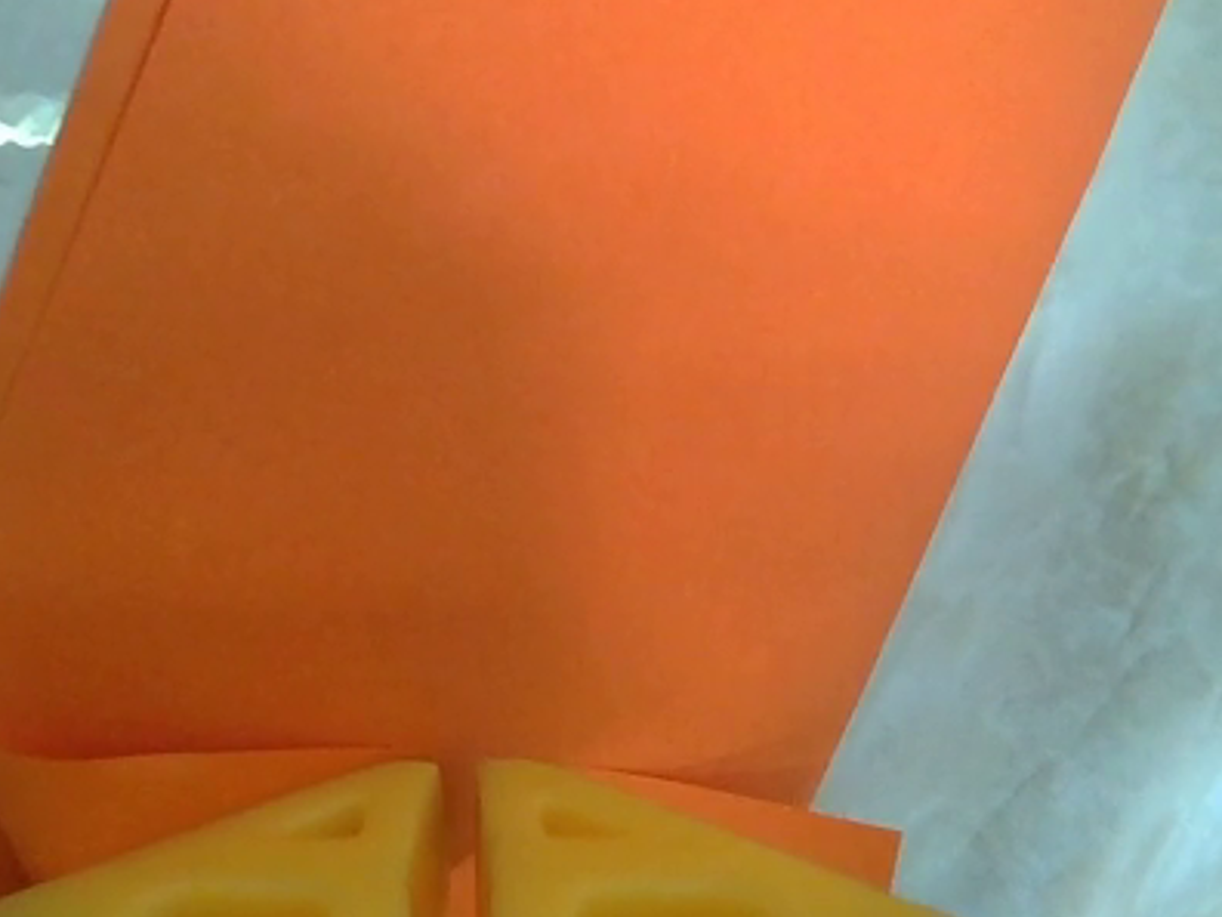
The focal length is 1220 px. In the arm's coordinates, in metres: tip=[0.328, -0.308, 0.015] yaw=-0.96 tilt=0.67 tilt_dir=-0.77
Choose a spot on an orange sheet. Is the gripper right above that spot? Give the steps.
Orange sheet: at (631, 20)
Going straight down, the gripper lands at: (447, 810)
Offset right in the image ≈ 0.016 m
Offset up in the image ≈ 0.058 m
Image right, in the arm's axes = (cos(yaw), sin(yaw)) = (cos(-0.96), sin(-0.96)) = (0.574, -0.819)
Image up, in the arm's axes = (-sin(yaw), cos(yaw)) = (0.819, 0.574)
Move = offset right × image right + offset up × image up = 0.016 × (0.574, -0.819) + 0.058 × (0.819, 0.574) = (0.057, 0.020) m
New position = tip + move = (0.328, -0.308) + (0.057, 0.020) = (0.385, -0.288) m
Length of the move = √(0.057² + 0.020²) = 0.060 m
Lined up (within 0.02 m)? 0.060 ≥ 0.02, so no
